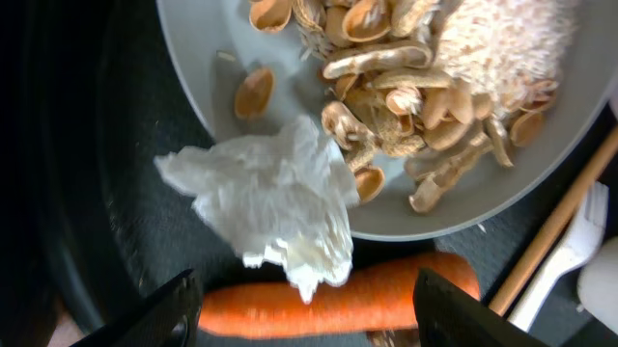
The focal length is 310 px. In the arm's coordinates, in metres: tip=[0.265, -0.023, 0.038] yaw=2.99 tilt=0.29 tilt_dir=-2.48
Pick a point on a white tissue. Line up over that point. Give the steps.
White tissue: at (266, 206)
Going straight down, the gripper lands at: (302, 271)
Error right in the image ≈ -0.012 m
Error up in the image ≈ 0.024 m
Image right, in the arm's axes = (cos(yaw), sin(yaw)) = (cos(2.99), sin(2.99)) = (-0.989, 0.151)
Image up, in the arm's axes = (-sin(yaw), cos(yaw)) = (-0.151, -0.989)
Move = error right * image right + error up * image up = -0.012 * (-0.989, 0.151) + 0.024 * (-0.151, -0.989) = (0.008, -0.026) m
Goal = tip + move = (0.265, -0.023) + (0.008, -0.026) = (0.273, -0.049) m
Distance to move = sqrt(0.008^2 + (-0.026)^2) = 0.027 m
Lined up to begin with (within 0.02 m)? 0.027 >= 0.02, so no
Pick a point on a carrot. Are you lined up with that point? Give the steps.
Carrot: at (333, 304)
Going straight down, the gripper lands at: (302, 271)
Error right in the image ≈ 0.018 m
Error up in the image ≈ -0.031 m
Image right, in the arm's axes = (cos(yaw), sin(yaw)) = (cos(2.99), sin(2.99)) = (-0.989, 0.151)
Image up, in the arm's axes = (-sin(yaw), cos(yaw)) = (-0.151, -0.989)
Move = error right * image right + error up * image up = 0.018 * (-0.989, 0.151) + (-0.031) * (-0.151, -0.989) = (-0.013, 0.033) m
Goal = tip + move = (0.265, -0.023) + (-0.013, 0.033) = (0.252, 0.010) m
Distance to move = sqrt((-0.013)^2 + 0.033^2) = 0.035 m
Lined up (within 0.02 m)? 0.035 >= 0.02, so no
